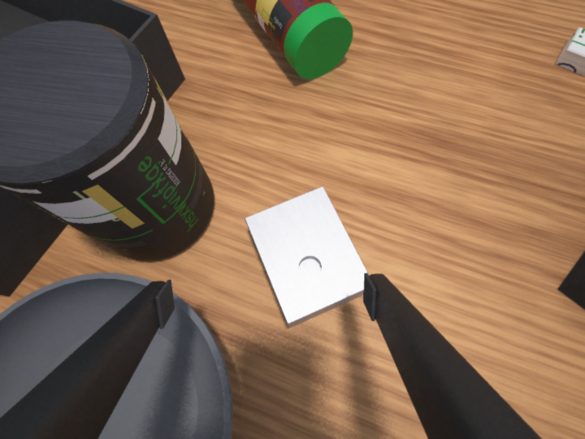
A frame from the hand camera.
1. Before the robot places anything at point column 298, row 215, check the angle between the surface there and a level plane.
0°
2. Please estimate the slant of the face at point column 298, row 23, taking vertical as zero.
55°
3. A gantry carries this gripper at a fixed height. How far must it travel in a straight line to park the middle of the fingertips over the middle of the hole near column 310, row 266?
2.7 cm
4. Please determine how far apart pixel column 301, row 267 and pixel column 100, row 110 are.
12.1 cm
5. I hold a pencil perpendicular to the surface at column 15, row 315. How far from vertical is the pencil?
85°
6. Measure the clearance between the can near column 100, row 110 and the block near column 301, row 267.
2.6 cm
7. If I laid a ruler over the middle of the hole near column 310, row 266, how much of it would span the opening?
1.2 cm
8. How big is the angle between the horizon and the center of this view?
69°
